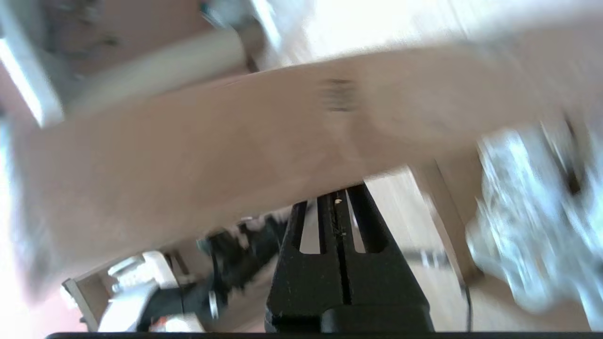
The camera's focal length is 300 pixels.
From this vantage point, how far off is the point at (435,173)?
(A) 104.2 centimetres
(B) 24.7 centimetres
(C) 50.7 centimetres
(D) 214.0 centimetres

C

